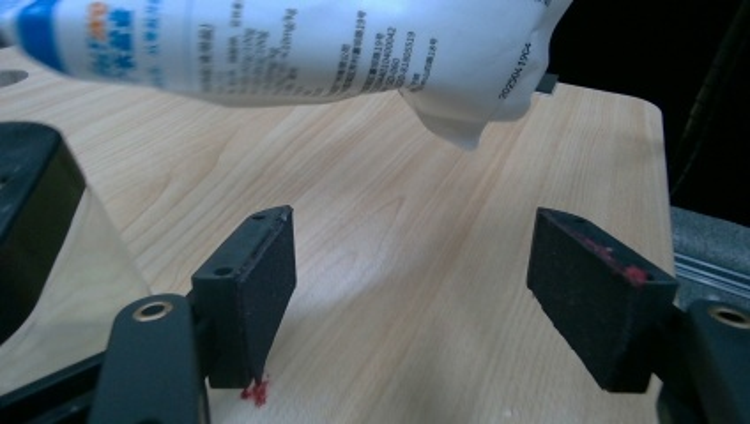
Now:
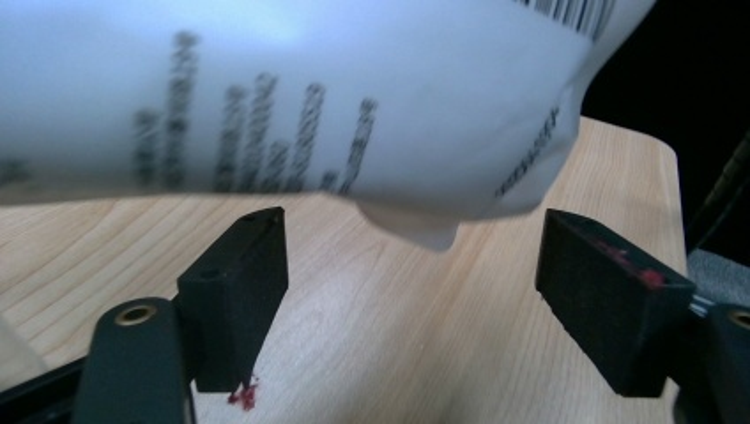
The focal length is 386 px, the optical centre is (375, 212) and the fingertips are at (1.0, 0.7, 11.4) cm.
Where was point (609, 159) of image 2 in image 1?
[599, 119]
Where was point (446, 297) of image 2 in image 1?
[453, 245]
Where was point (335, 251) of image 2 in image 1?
[361, 206]
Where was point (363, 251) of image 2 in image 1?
[385, 205]
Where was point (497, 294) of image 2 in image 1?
[500, 234]
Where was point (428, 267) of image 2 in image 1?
[444, 211]
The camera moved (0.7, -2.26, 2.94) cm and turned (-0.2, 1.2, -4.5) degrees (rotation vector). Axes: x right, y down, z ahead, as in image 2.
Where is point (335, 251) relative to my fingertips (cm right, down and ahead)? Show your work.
Match in image 1: (361, 206)
Lens distortion: small
With the camera's turn undone = (361, 206) rotated by (0.2, -1.2, 4.5) degrees = (353, 203)
Shift in y = 203 - 251 = -48 px
Pixels from centre = 203 - 212 = -9 px
Depth = (focal length * move down - pixels from centre * move ahead) / shift = (386 * (-2.26) - (-9) * 2.94) / (-48) = (-872.36 - (-26.46)) / (-48) = -845.9 / (-48) = 17.6 cm
Right of the camera = (x - centre x) * depth / focal length = (335 - 375) * 17.6 / 386 = -1.8 cm
Down from the camera = (y - centre y) * depth / focal length = (251 - 212) * 17.6 / 386 = 1.8 cm
From the fingertips = (right, down, depth) - fingertips = (-1.8, 1.8, 17.6) - (1.0, 0.7, 11.4) = (-2.8, 1.1, 6.2) cm
Between the fingers? no
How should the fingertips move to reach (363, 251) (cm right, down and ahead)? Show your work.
Match in image 1: (385, 205)
Lens distortion: small
With the camera's turn undone = (385, 205) rotated by (0.2, -1.2, 4.5) degrees = (377, 204)
Shift in y = 204 - 251 = -47 px
Pixels from centre = 204 - 212 = -8 px
Depth = (focal length * move down - pixels from centre * move ahead) / shift = (386 * (-2.26) - (-8) * 2.94) / (-47) = (-872.36 - (-23.52)) / (-47) = -848.84 / (-47) = 18.1 cm
Right of the camera = (x - centre x) * depth / focal length = (363 - 375) * 18.1 / 386 = -0.6 cm
Down from the camera = (y - centre y) * depth / focal length = (251 - 212) * 18.1 / 386 = 1.8 cm
From the fingertips = (right, down, depth) - fingertips = (-0.6, 1.8, 18.1) - (1.0, 0.7, 11.4) = (-1.6, 1.1, 6.7) cm
Between the fingers? no
